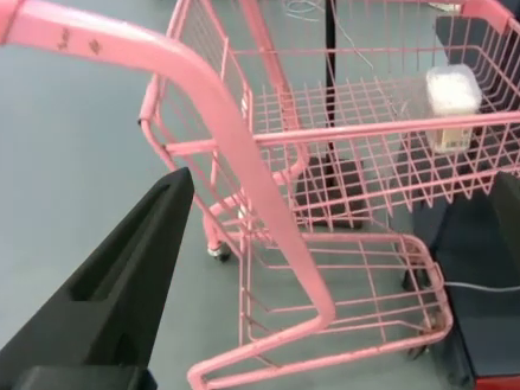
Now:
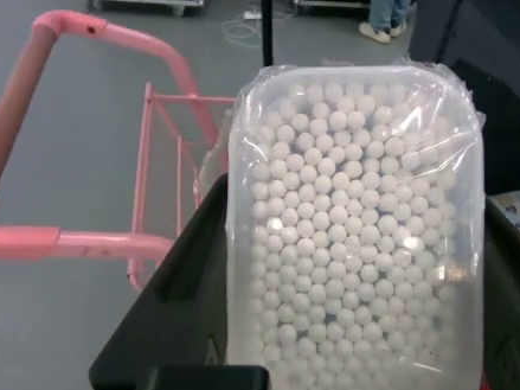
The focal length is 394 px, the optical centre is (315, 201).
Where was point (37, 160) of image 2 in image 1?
[97, 123]
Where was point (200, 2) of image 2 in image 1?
out of view
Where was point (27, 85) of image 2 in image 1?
out of view
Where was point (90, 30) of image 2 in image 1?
out of view
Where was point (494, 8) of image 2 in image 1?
out of view
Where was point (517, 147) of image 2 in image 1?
out of view
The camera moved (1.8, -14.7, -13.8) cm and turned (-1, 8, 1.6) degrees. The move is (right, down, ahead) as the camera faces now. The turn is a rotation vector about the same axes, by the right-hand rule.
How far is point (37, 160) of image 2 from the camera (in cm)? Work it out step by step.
In image 1: (97, 123)
Lens distortion: small
Without the rotation = (97, 123) rotated by (1, -8, -1.6) degrees = (15, 116)
Disparity in y = 116 - 160 = -44 px
Pixels from centre = 116 - 201 = -85 px
Depth = (focal length × move down - pixels from centre × move ahead) / disparity = (394 × (-14.7) - (-85) × (-13.8)) / (-44) = (-5791.8 - 1173) / (-44) = -6964.8 / (-44) = 158.3 cm
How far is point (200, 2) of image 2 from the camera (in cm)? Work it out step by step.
In image 1: out of view, so can't triangulate
Depth by eye ≈ 230.5 cm
